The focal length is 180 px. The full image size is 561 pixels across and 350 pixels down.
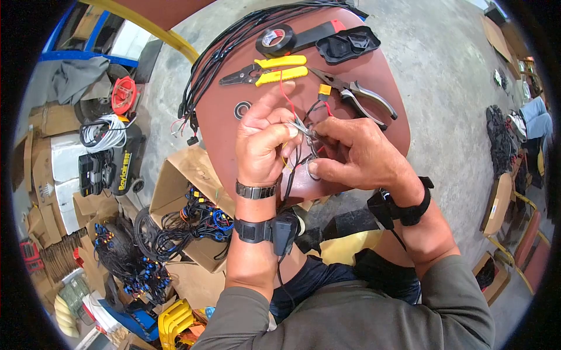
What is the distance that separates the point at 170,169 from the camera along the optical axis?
0.588 meters

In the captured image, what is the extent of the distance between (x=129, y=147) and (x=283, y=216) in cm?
108.0

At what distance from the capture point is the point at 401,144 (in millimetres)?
264

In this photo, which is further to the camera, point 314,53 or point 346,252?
point 346,252

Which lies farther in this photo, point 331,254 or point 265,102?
point 331,254

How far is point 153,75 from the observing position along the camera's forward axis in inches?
30.56

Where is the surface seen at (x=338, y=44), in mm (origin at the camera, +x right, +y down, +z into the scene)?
(91, -231, 236)

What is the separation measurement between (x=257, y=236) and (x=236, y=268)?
0.274 feet

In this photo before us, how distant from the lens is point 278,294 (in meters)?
0.374

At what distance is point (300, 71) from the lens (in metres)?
0.263

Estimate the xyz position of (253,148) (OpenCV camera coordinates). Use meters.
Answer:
(-0.037, -0.034, 0.206)

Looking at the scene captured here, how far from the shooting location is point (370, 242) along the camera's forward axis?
1.603ft

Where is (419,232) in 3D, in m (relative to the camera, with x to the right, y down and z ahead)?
(0.216, 0.089, 0.220)

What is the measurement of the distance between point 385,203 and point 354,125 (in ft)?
0.486

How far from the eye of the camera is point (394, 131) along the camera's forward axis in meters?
0.256

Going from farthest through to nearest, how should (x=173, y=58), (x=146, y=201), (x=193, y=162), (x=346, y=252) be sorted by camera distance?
(x=146, y=201) → (x=173, y=58) → (x=193, y=162) → (x=346, y=252)

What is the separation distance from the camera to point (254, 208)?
25.6 cm

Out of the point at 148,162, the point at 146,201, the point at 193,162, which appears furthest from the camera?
the point at 146,201

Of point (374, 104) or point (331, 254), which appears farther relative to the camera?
point (331, 254)

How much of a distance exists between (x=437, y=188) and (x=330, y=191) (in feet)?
2.557

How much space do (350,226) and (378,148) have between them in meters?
0.521

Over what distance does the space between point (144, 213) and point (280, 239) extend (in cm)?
126.0

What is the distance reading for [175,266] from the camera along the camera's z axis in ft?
3.106
